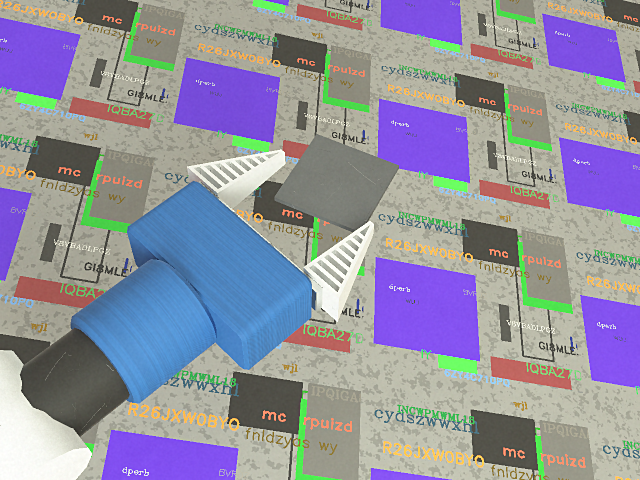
Taking depth into account, what's the distance between the tile at [337, 183] and the surface at [255, 178] (meters)?
0.057 meters
Is the tile at [337, 183] nearer the camera than the surface at [501, 36], or is it the reverse?
the tile at [337, 183]
What is the distance between the surface at [271, 269] and the surface at [77, 386], measured point to point (meters)?
0.133 meters
how far apart the surface at [57, 431] and the surface at [171, 302]
Report lengths in meters.
0.096 meters
Does the surface at [57, 431] or the surface at [255, 178] sit farther from the camera?
the surface at [255, 178]
Give me the range from the camera to the surface at [171, 302]. Report lengths in meters.
0.540 meters
